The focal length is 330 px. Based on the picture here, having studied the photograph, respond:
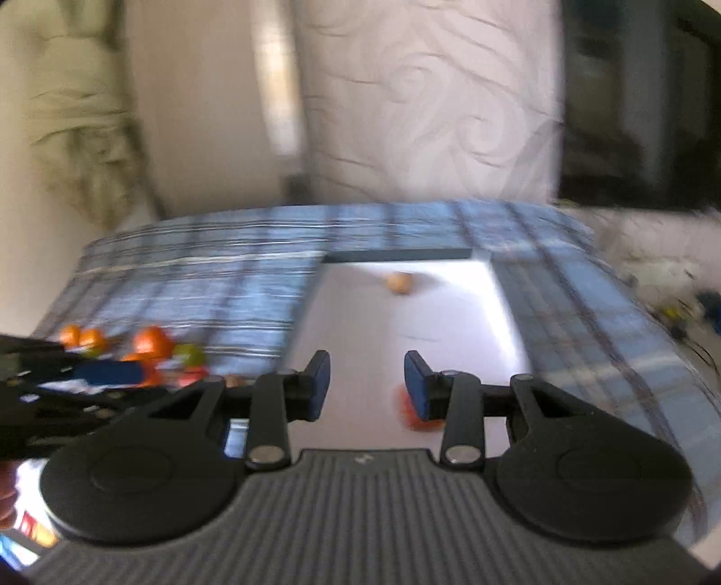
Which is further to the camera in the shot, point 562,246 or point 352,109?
point 352,109

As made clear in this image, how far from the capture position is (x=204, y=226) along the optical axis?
0.509 meters

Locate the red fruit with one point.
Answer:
(419, 416)

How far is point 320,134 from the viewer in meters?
0.601

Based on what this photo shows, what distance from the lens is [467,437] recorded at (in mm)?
62

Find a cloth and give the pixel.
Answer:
[77, 117]

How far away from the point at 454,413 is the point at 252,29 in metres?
0.639

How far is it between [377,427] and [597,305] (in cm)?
26.2

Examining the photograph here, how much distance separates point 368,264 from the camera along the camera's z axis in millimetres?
372

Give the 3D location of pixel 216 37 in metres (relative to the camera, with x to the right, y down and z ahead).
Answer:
(-0.276, -0.440, 0.452)

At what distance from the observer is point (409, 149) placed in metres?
0.606

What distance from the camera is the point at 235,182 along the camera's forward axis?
0.612 m

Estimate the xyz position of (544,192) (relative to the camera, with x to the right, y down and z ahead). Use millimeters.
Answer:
(375, -176, 617)

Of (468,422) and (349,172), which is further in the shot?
(349,172)

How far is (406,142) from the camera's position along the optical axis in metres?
0.600

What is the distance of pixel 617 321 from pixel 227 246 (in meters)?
0.520

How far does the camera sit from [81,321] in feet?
1.155

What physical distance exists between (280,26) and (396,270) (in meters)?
0.455

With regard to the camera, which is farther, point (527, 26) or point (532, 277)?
point (527, 26)
